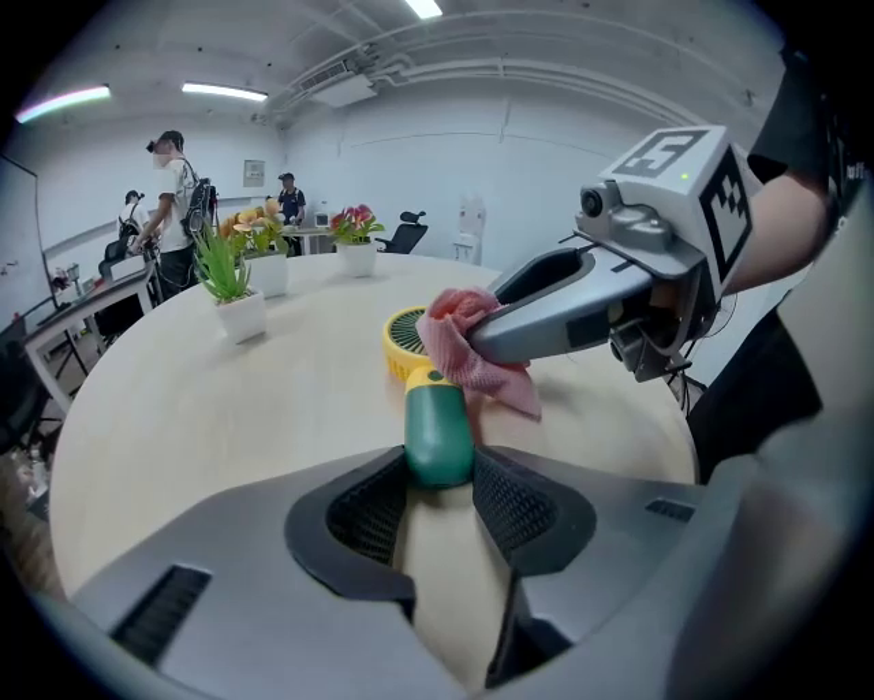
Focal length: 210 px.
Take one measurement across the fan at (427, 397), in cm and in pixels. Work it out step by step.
Physical size ≈ 3.3 cm
Edges: (406, 402), (461, 391)
Apparent size = √((461 − 406)² + (402 − 391)²) = 56 px
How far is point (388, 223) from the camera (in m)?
2.864
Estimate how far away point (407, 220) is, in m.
2.254
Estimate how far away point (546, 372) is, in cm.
20.8
